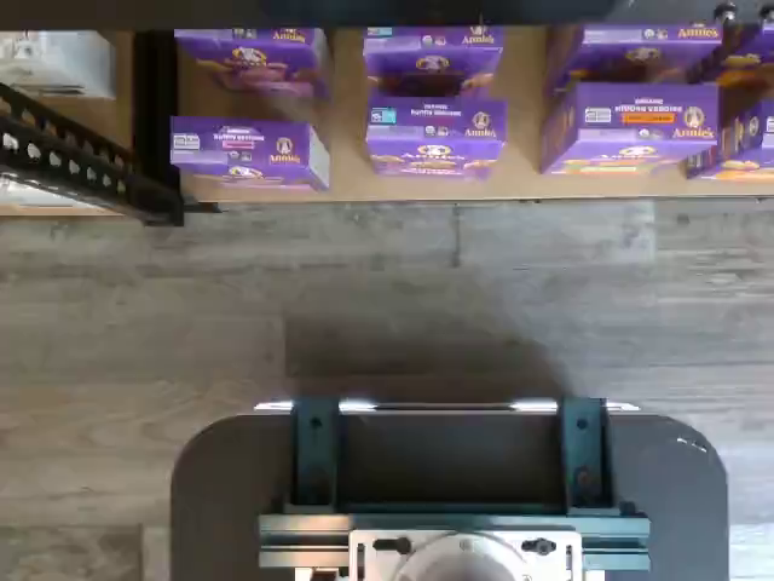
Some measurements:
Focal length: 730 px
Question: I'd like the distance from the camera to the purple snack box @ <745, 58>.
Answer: 80.2cm

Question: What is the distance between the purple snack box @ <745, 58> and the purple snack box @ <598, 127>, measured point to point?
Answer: 21.7cm

